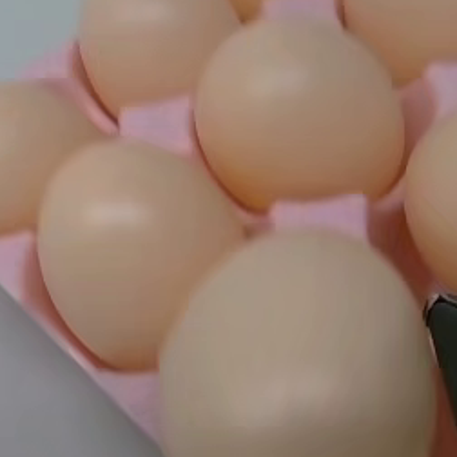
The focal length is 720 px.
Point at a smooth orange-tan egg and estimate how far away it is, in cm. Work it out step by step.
Position in the image: (298, 107)
Edges: (197, 122), (397, 99)
Apparent size = √((397 - 197)² + (122 - 99)²) = 201 px
True size ≈ 4.1 cm
Depth = focal length · true size / apparent size = 720 · 4.1 / 201 = 14.7 cm
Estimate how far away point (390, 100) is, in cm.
14.2
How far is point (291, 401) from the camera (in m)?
0.092
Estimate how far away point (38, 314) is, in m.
0.140
